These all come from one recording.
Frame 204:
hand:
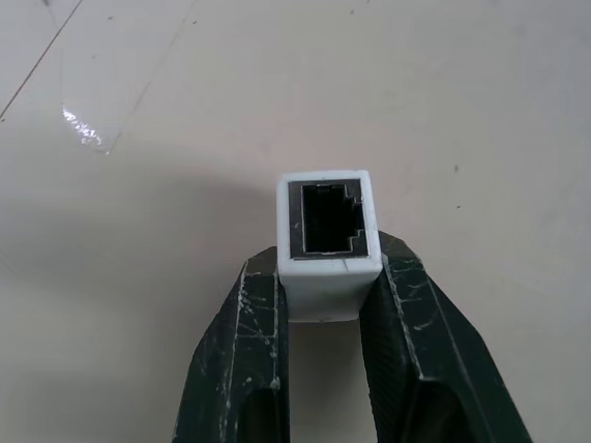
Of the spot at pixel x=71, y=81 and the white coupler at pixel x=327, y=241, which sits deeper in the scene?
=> The spot at pixel x=71, y=81 is more distant.
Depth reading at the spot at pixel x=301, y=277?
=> The spot at pixel x=301, y=277 sits about 7.4 cm away.
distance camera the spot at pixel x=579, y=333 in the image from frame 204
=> 9.8 cm from the camera.
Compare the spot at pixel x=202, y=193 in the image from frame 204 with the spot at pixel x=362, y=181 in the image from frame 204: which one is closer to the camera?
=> It looks like the spot at pixel x=362, y=181 in the image from frame 204 is nearer.
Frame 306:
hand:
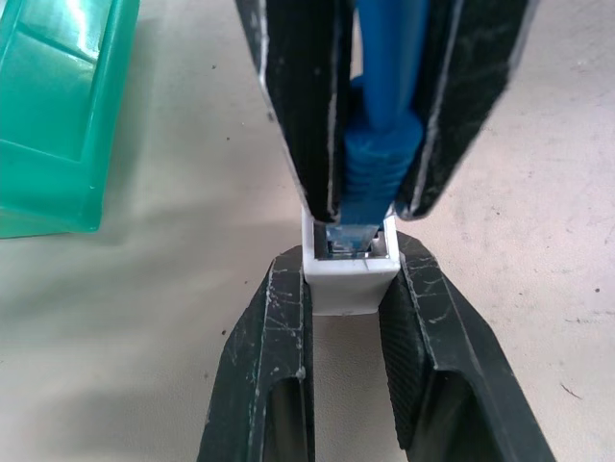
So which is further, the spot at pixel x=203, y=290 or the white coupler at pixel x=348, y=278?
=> The spot at pixel x=203, y=290 lies farther out.
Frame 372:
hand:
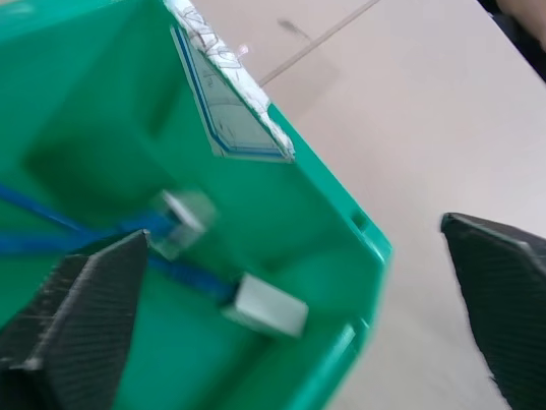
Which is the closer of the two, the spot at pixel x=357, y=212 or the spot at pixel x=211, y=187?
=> Pretty sure it's the spot at pixel x=357, y=212.
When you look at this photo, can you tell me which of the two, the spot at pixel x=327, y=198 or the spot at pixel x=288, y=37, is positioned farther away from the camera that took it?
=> It's the spot at pixel x=288, y=37.
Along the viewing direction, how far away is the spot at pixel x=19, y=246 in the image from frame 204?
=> 11.1 cm, roughly.
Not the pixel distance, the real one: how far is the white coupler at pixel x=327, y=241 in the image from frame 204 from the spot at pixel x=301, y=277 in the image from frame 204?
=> The distance is about 1.4 cm.
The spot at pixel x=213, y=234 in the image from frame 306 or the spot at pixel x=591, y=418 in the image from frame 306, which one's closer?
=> the spot at pixel x=591, y=418 in the image from frame 306
